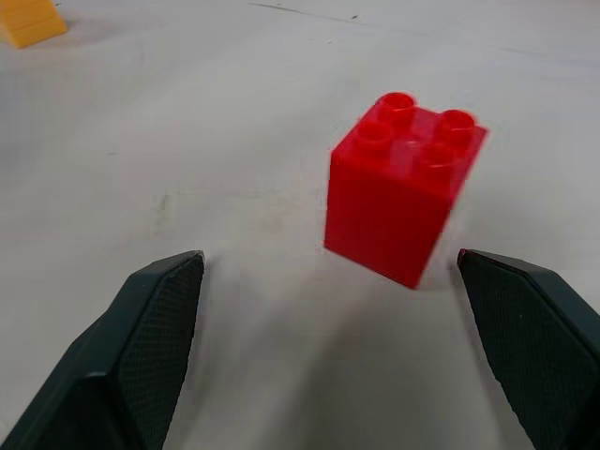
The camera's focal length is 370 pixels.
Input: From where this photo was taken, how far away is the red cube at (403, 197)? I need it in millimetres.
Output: It's roughly 86 millimetres from the lens.
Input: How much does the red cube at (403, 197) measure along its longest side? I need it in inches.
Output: Roughly 1.9 inches.
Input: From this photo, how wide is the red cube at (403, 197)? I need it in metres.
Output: I'd say 0.030 metres.
